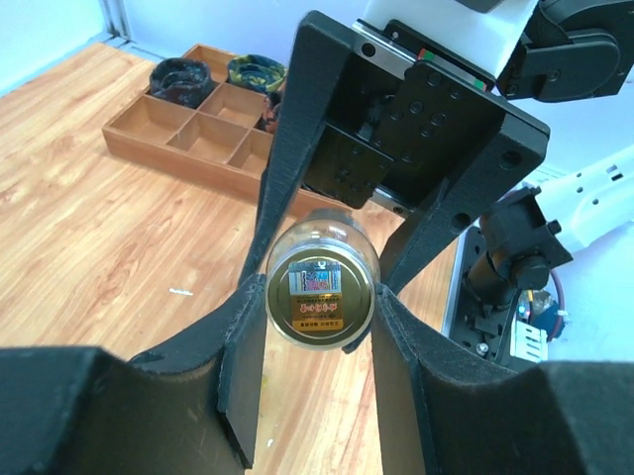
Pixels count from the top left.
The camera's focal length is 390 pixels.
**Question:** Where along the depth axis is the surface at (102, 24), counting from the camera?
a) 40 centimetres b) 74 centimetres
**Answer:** b) 74 centimetres

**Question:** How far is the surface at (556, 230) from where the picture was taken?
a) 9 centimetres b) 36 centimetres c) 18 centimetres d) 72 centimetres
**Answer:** b) 36 centimetres

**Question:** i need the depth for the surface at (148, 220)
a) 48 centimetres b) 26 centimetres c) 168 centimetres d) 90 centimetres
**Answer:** a) 48 centimetres

